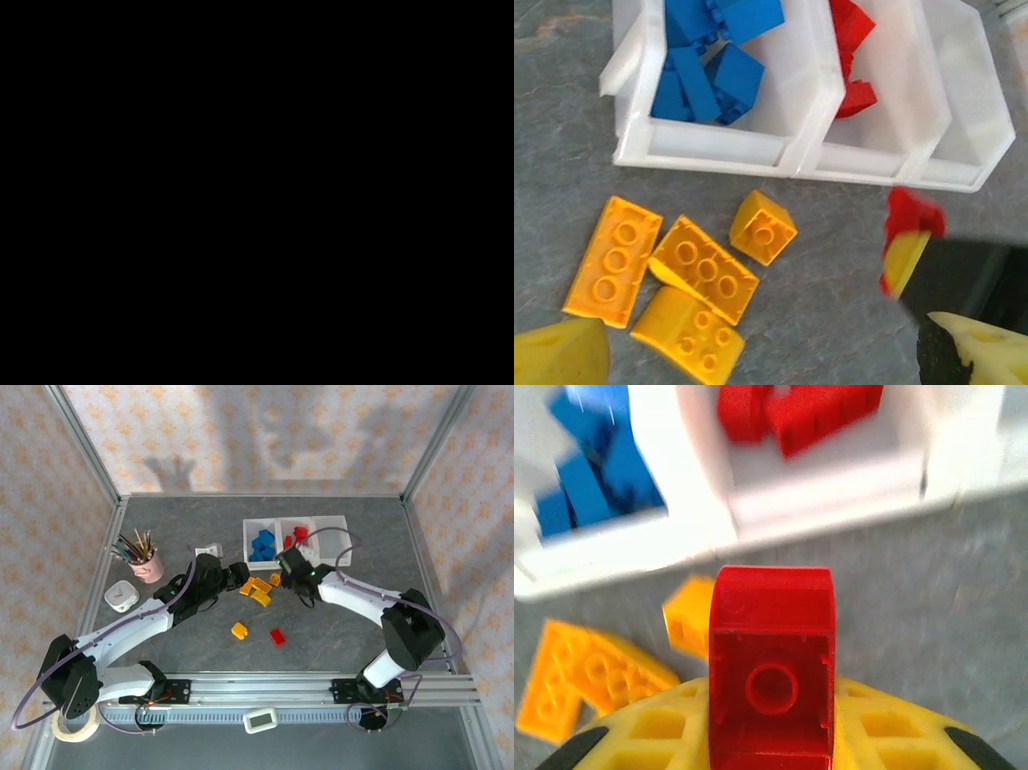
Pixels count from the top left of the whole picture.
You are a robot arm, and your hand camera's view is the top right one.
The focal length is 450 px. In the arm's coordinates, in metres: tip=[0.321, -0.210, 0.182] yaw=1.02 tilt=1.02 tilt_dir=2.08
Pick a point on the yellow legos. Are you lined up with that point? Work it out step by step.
Yellow legos: at (681, 278)
Going straight down, the gripper lands at: (556, 348)
Error right in the image ≈ 0.058 m
Error up in the image ≈ 0.037 m
Image right, in the arm's axes = (cos(yaw), sin(yaw)) = (cos(1.02), sin(1.02)) = (0.523, 0.852)
Image up, in the arm's axes = (-sin(yaw), cos(yaw)) = (-0.852, 0.523)
Move = error right · image right + error up · image up = 0.058 · (0.523, 0.852) + 0.037 · (-0.852, 0.523) = (-0.001, 0.069) m
New position = tip + move = (0.321, -0.210) + (-0.001, 0.069) = (0.320, -0.141) m
Distance to move = √((-0.001)² + 0.069²) = 0.069 m
Lined up (within 0.02 m)? 0.069 ≥ 0.02, so no
